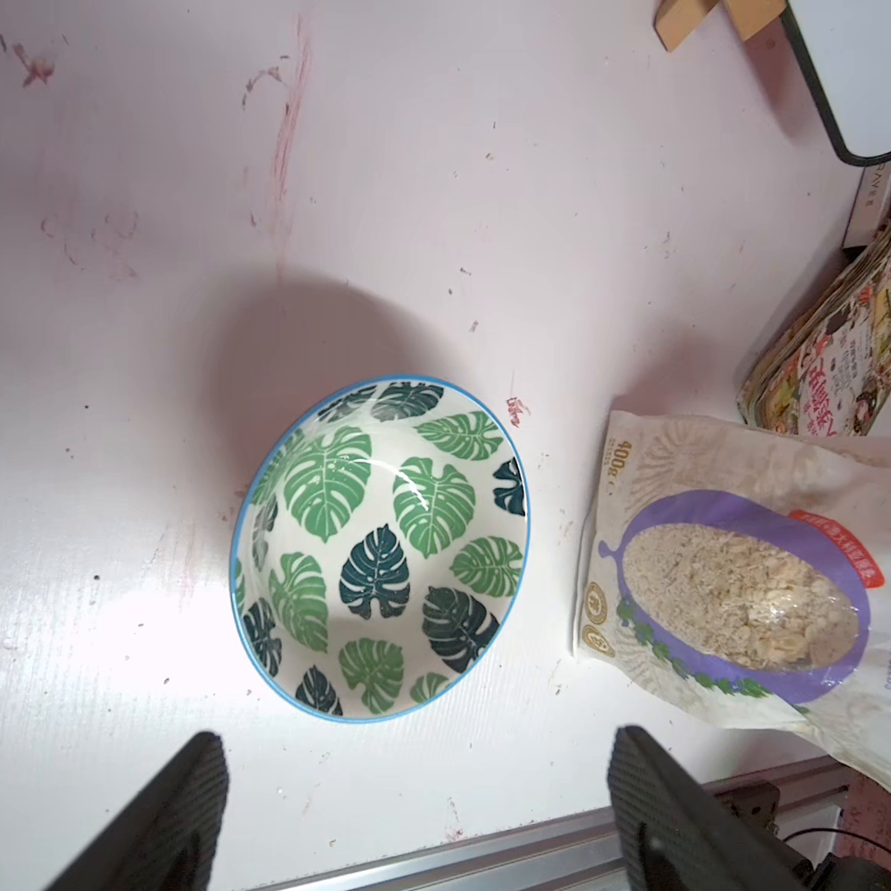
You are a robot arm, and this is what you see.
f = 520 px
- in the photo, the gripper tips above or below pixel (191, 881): above
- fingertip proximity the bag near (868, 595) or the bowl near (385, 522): the bowl
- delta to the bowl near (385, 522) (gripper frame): 15 mm to the left / 42 mm down / 136 mm forward
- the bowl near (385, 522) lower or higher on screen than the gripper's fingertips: higher
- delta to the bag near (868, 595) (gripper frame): 182 mm to the right / 53 mm down / 102 mm forward
